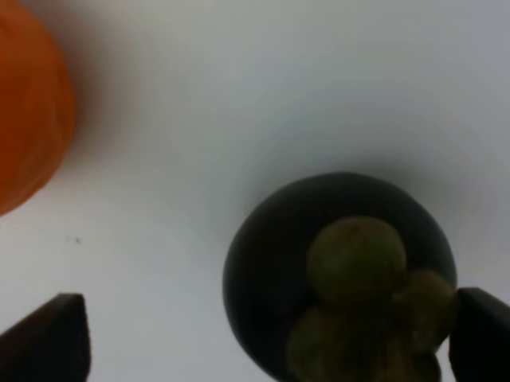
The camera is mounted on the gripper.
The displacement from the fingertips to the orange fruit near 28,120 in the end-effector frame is 0.056 metres left, 0.044 metres up and 0.017 metres forward.
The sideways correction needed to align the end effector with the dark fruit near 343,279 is 0.018 metres right.
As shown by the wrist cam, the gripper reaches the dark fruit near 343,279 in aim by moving up.
